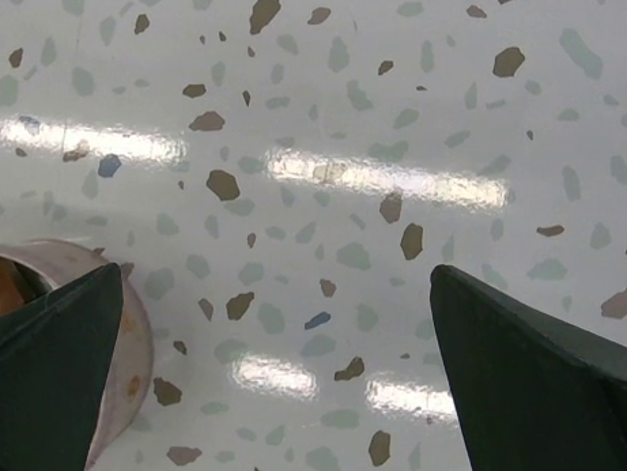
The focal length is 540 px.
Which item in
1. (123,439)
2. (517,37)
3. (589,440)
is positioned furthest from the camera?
(123,439)

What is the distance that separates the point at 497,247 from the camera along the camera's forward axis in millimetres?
303

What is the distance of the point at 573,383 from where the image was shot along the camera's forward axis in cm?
8.1

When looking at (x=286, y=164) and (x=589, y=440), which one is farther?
(x=286, y=164)

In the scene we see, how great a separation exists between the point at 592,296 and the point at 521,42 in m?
0.144

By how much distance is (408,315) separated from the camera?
307mm

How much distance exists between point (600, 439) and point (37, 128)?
32.9 centimetres

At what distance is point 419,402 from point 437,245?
0.291 feet

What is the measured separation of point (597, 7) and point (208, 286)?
26.6cm

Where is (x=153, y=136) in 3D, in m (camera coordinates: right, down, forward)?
(-0.095, -0.058, 0.310)

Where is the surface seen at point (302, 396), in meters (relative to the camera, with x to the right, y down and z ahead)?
(-0.007, 0.093, 0.312)

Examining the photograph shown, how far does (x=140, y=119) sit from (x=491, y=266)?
219 millimetres

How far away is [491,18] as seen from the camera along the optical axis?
0.297 m

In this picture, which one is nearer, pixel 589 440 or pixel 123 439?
pixel 589 440

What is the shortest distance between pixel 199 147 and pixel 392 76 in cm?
11.8

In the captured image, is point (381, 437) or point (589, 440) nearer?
point (589, 440)

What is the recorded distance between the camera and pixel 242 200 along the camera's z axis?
309 millimetres

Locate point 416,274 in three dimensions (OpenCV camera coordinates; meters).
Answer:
(0.058, 0.022, 0.306)

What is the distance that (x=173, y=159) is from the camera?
31.0 centimetres

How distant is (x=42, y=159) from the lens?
31.4 centimetres

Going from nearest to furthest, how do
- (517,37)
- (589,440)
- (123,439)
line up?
(589,440) → (517,37) → (123,439)

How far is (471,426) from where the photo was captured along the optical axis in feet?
0.402

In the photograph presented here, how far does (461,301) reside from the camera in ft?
0.419
